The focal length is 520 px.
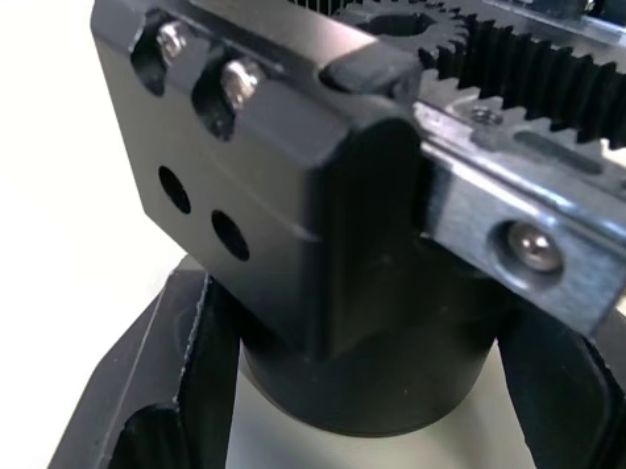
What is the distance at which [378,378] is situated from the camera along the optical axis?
7.7 centimetres

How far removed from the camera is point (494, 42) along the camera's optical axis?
0.06 meters

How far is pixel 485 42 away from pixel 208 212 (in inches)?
1.57

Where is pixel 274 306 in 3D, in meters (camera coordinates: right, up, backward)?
(-0.004, -0.008, -0.061)

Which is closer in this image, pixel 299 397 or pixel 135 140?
pixel 135 140

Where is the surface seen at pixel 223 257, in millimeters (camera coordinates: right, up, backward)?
(-11, -3, -64)

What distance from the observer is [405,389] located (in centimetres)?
8.0

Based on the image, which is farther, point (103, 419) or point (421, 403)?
point (421, 403)

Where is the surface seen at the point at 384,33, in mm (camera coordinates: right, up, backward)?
(9, 26, -66)

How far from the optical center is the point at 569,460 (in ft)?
0.22

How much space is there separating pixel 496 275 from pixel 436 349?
0.086ft

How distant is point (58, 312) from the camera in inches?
4.24

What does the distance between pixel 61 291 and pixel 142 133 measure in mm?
63

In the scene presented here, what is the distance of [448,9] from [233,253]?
0.04 m

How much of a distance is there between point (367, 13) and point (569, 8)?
0.03m

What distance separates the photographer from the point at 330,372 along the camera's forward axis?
0.249 feet

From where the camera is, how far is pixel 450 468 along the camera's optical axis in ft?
0.30

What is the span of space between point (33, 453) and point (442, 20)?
0.09 meters

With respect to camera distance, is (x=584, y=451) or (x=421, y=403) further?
(x=421, y=403)

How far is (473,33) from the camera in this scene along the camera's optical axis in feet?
0.21

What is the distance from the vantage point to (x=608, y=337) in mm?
66
